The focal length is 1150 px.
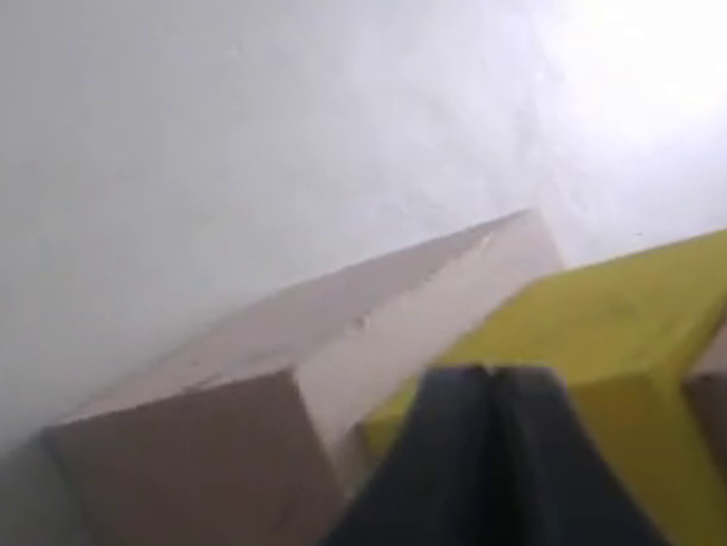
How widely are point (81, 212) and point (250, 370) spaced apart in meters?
0.081

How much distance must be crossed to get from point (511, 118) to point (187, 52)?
0.411ft

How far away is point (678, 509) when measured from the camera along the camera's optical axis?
0.542 ft

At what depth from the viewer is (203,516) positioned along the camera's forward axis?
22.6 centimetres

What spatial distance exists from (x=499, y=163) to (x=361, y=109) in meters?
0.060

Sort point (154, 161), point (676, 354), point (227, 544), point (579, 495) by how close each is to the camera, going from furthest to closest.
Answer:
point (154, 161) → point (227, 544) → point (676, 354) → point (579, 495)

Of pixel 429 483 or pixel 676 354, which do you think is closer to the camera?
pixel 429 483

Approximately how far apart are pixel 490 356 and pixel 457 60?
186mm

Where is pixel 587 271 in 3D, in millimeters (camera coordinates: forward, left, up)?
(227, -44, 0)

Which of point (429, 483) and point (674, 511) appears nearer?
point (429, 483)

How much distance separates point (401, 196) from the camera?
33.7 centimetres

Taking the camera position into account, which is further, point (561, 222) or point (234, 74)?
point (561, 222)

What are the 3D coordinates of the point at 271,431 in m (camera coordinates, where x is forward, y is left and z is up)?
(0.202, 0.015, -0.026)

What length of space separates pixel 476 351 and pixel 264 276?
101 mm

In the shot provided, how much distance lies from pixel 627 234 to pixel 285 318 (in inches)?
7.72

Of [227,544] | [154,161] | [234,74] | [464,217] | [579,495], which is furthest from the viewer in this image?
[464,217]

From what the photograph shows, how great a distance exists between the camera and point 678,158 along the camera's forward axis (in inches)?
17.58

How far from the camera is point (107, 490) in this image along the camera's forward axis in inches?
9.60

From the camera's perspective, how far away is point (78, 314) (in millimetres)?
263

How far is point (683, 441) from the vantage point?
162 mm

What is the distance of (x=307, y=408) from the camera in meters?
0.195

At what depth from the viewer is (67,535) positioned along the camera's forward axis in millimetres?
252

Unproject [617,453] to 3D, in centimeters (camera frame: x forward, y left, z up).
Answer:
(16.8, -3.7, -2.6)
